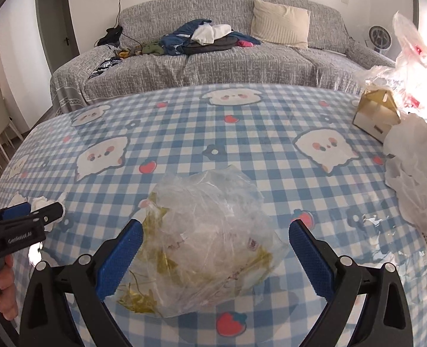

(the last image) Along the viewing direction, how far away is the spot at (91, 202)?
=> ~19.0 cm.
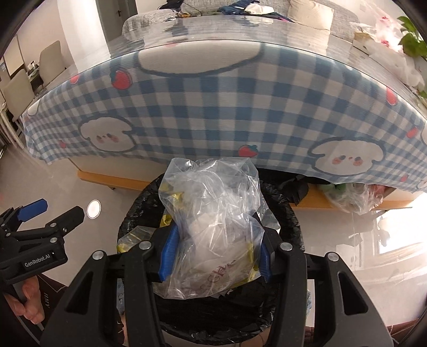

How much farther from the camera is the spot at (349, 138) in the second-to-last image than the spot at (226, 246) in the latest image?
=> 14.6 cm.
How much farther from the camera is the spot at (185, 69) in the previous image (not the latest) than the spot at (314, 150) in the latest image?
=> 58.9 cm.
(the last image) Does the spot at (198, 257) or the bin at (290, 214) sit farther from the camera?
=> The bin at (290, 214).
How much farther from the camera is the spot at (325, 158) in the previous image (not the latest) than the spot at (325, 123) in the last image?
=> 7.9 cm.
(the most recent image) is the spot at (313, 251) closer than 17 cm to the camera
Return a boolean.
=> False
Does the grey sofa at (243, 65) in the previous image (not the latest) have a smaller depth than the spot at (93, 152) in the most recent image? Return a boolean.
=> False
